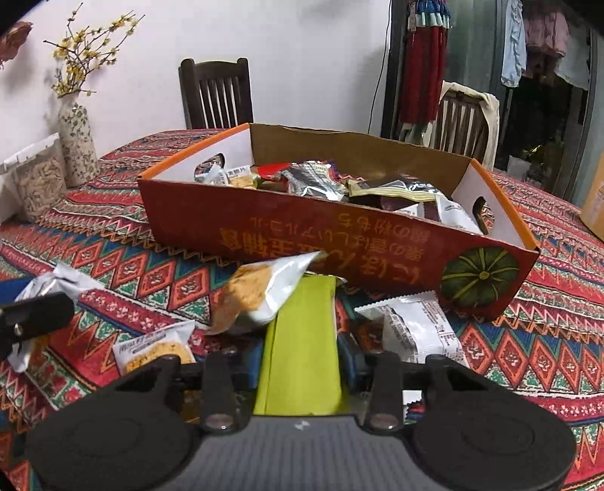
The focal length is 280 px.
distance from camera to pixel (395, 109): 1409 mm.
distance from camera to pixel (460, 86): 1110 mm.
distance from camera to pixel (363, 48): 1356 mm.
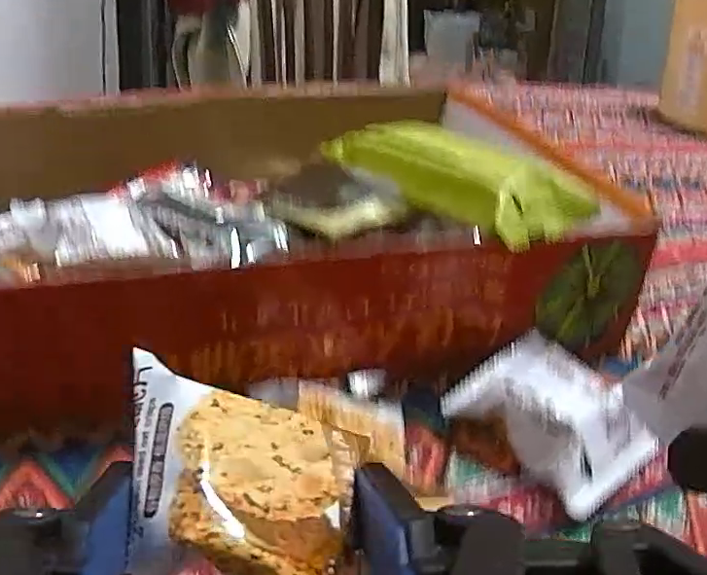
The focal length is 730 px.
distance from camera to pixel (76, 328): 248 mm.
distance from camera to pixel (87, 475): 251 mm.
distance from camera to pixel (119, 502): 118 mm.
